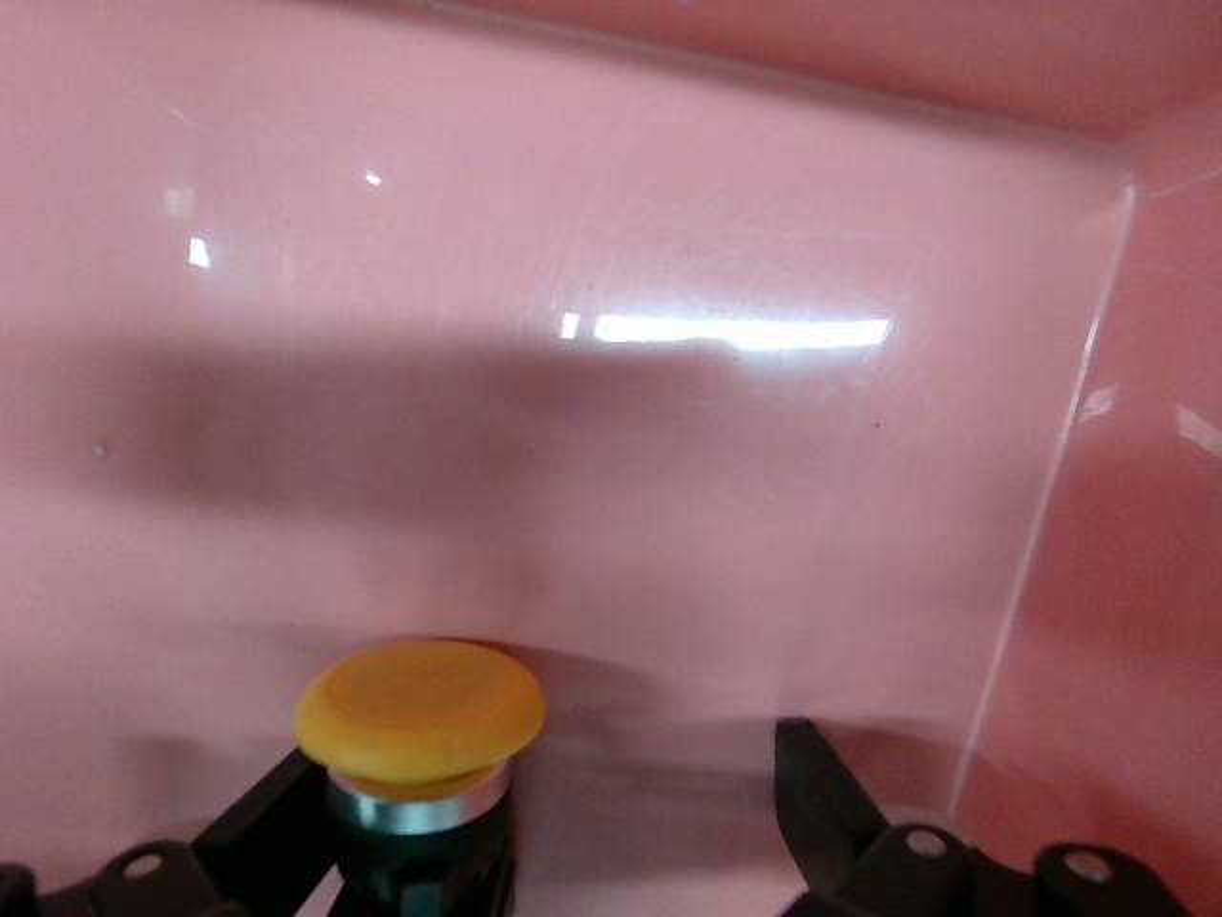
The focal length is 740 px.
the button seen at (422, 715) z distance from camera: 118 mm
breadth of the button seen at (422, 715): 40 mm
